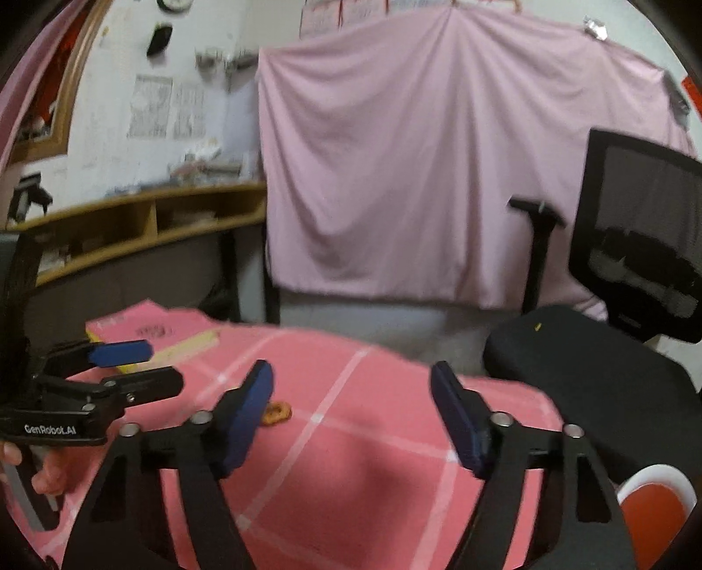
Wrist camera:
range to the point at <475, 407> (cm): 8
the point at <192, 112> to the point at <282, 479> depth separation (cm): 72
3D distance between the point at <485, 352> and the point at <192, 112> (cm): 138
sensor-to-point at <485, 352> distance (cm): 36
